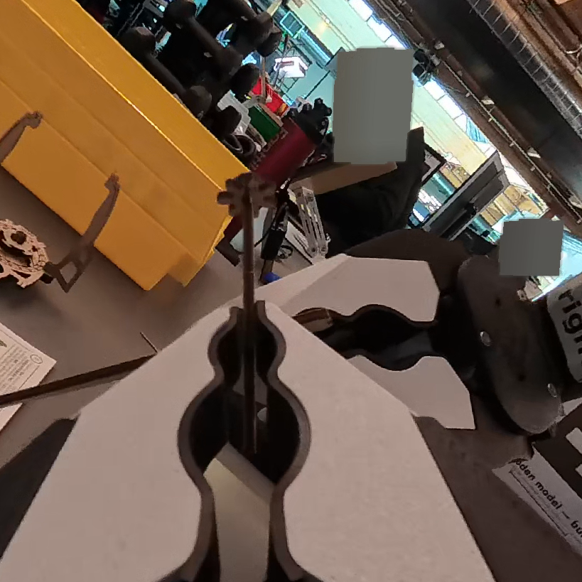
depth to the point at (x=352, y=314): 182mm
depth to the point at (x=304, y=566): 67mm
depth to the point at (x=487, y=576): 68mm
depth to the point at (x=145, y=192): 422mm
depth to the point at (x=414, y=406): 181mm
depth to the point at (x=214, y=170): 616mm
